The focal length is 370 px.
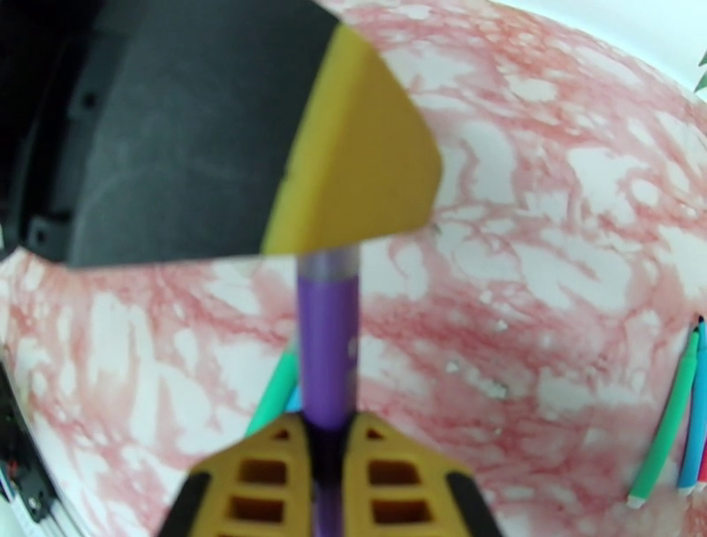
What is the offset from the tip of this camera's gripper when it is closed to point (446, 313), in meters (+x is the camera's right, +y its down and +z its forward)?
(0.062, -0.016, 0.112)

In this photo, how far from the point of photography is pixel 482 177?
0.772ft

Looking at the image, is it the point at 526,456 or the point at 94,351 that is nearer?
the point at 526,456

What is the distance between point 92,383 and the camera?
23.5cm

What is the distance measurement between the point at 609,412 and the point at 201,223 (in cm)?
22.4

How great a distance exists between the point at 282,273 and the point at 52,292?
0.872ft

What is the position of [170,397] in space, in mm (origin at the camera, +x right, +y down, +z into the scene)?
(-110, 96, 215)

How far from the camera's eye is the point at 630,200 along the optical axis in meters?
0.198

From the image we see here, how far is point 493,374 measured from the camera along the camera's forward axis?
0.588 feet

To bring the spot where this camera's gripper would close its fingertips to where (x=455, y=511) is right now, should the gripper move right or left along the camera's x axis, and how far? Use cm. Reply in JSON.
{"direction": "right", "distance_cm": 1.8}

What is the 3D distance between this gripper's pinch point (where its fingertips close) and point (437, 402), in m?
0.109

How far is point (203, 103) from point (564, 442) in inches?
8.56

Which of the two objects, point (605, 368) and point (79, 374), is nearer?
point (605, 368)

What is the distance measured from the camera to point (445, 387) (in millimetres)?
183

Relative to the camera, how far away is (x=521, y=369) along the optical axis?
0.176 meters

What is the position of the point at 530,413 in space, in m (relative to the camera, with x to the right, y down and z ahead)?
(0.107, 0.086, 0.163)

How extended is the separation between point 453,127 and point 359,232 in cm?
24.1

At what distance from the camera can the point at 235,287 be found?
9.50 inches

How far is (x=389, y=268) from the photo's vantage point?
222 mm

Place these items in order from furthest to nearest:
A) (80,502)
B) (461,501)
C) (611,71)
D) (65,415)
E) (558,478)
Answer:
(611,71), (65,415), (80,502), (558,478), (461,501)

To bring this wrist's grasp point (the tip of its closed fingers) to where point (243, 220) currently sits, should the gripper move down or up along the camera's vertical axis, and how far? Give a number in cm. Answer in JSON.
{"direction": "up", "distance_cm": 5.3}

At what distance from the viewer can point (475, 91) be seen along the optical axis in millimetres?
274

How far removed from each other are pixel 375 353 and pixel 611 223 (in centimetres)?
18.5

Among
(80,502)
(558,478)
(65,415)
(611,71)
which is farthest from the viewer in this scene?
(611,71)

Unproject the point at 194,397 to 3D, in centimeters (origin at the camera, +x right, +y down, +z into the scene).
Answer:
(-8.9, 9.2, 21.2)

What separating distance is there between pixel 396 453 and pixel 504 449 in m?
0.134

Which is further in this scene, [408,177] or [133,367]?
[133,367]
